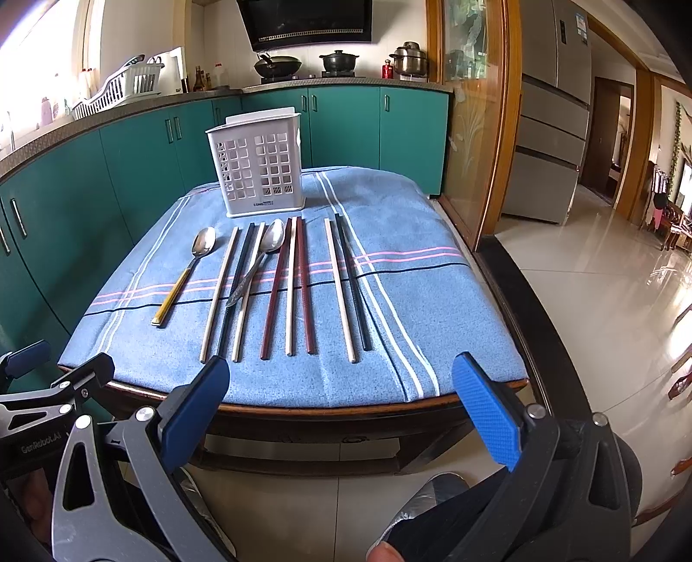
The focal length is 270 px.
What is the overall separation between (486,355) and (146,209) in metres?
0.99

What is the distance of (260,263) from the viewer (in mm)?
315

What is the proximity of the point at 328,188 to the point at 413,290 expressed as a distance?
299 mm

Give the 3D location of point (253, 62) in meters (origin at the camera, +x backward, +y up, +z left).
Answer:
(-1.445, 1.683, 0.686)

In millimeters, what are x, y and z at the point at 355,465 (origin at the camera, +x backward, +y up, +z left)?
(-483, -407, -28)

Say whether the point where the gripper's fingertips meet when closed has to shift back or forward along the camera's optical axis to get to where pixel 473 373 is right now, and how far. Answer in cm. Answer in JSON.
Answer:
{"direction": "back", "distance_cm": 4.1}

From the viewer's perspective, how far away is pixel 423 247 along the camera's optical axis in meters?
0.33

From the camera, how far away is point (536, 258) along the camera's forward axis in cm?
118.1

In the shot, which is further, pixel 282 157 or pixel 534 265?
pixel 534 265

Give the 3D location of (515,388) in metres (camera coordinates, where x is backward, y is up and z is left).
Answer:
(-0.181, -0.094, -0.150)

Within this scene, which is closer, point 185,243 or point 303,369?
point 303,369

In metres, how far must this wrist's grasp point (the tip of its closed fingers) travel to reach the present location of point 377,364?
0.08

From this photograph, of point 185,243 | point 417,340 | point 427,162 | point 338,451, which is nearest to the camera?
point 417,340

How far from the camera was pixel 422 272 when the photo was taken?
294 mm

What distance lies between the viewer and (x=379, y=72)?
1.53 m

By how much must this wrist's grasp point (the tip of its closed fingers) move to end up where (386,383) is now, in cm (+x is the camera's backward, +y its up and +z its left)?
(-5.7, -4.0, -3.1)

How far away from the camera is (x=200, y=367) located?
19.9cm

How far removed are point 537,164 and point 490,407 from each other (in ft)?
6.05

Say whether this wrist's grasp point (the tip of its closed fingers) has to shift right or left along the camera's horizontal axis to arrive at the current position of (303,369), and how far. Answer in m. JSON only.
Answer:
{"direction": "left", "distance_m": 0.031}

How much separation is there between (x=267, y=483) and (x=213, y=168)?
51.70 inches

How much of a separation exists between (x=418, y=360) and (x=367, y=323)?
5.8 cm

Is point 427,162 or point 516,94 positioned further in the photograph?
point 427,162

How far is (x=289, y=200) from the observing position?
414 millimetres

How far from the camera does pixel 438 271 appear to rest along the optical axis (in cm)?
29.5

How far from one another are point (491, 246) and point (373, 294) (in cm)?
124.7

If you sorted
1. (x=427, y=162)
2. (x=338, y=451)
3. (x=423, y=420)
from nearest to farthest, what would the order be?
(x=423, y=420), (x=338, y=451), (x=427, y=162)

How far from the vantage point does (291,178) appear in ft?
1.28
